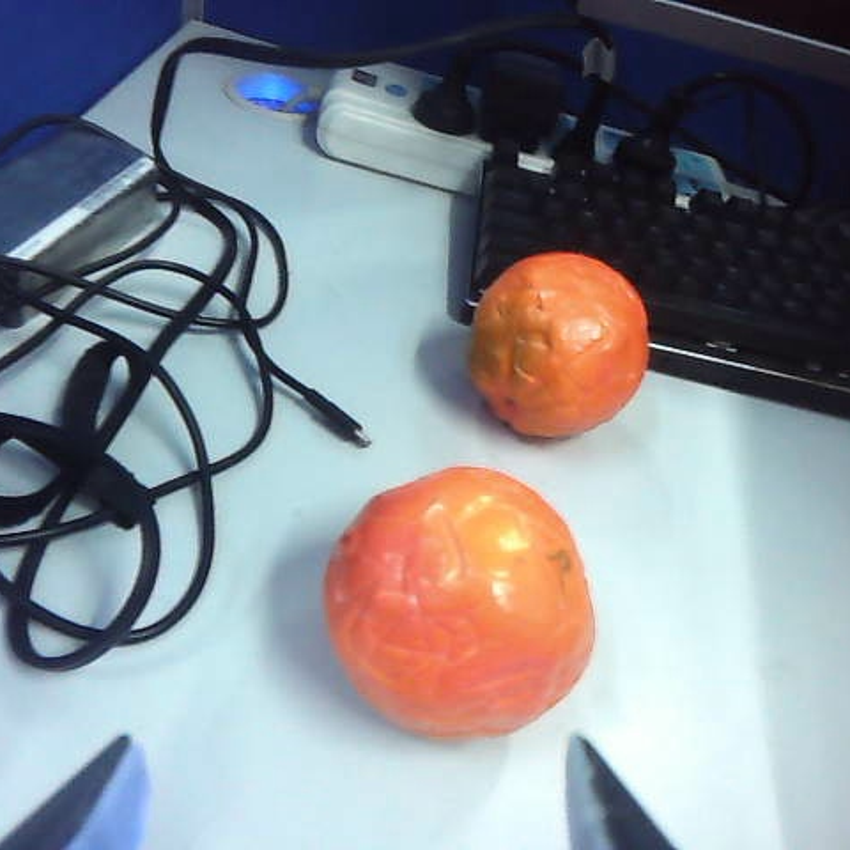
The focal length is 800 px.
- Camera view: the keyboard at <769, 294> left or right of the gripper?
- That's right.
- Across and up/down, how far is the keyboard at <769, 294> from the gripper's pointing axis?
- Move 18.2 centimetres right and 6.3 centimetres down.
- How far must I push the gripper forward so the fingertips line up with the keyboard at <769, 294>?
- About 33.6 centimetres.
